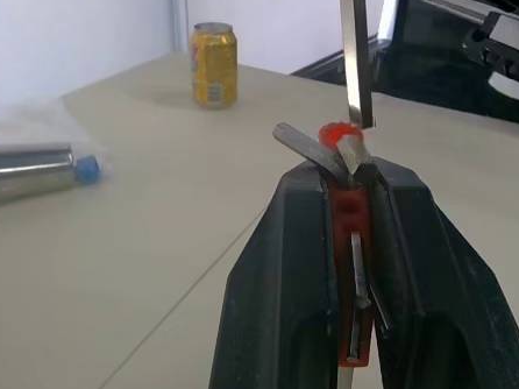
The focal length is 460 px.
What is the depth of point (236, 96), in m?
0.68
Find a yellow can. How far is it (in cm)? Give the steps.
Pixel: (213, 42)
Endpoints: (214, 22), (214, 107)
Apparent span = 107 - 22 = 85 px
Physical span ≈ 12.0 cm
Distance from the camera = focal length × physical span / apparent span = 460 × 12.0 / 85 = 64.9 cm
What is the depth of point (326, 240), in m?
0.07
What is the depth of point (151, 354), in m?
0.30
